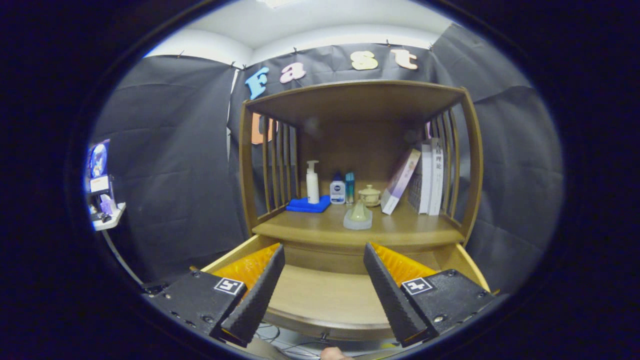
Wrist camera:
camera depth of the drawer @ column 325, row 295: 262 mm.
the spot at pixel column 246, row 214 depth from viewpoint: 381 mm.
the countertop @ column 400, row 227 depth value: 370 mm.
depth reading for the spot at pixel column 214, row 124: 924 mm.
